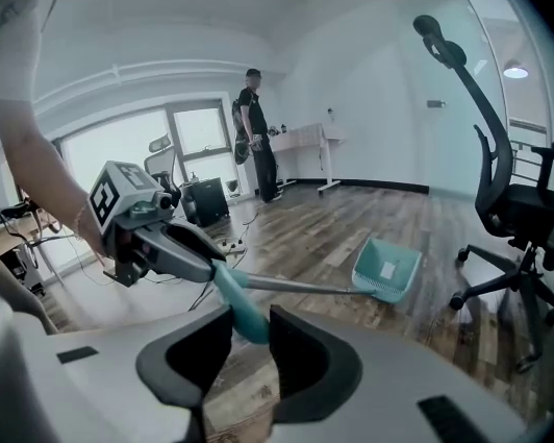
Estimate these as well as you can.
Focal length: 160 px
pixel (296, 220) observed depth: 143.9 cm
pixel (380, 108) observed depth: 158.5 cm
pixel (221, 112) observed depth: 229.7 cm
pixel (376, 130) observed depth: 175.4 cm
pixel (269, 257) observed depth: 95.8 cm
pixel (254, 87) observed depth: 168.7 cm
